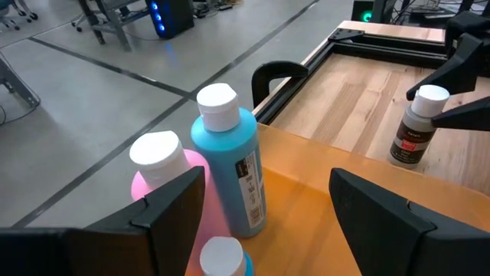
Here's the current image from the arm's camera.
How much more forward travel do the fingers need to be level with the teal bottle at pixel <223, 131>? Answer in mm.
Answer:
Around 64 mm to go.
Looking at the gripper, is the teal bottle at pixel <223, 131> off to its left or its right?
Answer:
The teal bottle at pixel <223, 131>? left.
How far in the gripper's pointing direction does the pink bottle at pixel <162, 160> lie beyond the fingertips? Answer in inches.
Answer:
Roughly 0.7 in ahead of the tips.
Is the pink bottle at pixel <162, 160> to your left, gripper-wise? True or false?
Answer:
true
